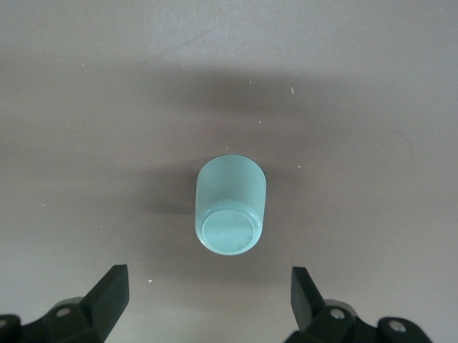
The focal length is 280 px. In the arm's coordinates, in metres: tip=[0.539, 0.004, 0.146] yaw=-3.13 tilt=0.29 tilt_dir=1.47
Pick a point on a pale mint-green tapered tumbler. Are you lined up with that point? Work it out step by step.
Pale mint-green tapered tumbler: at (231, 181)
Going straight down, the gripper lands at: (218, 217)
Error right in the image ≈ 0.010 m
Error up in the image ≈ 0.015 m
Image right, in the arm's axes = (cos(yaw), sin(yaw)) = (cos(-3.13), sin(-3.13)) = (-1.000, -0.012)
Image up, in the arm's axes = (-sin(yaw), cos(yaw)) = (0.012, -1.000)
Move = error right × image right + error up × image up = 0.010 × (-1.000, -0.012) + 0.015 × (0.012, -1.000) = (-0.010, -0.015) m
Goal = tip + move = (0.539, 0.004) + (-0.010, -0.015) = (0.529, -0.011) m
Length of the move = √((-0.010)² + (-0.015)²) = 0.018 m
Lined up (within 0.02 m)? 0.018 < 0.02, so yes
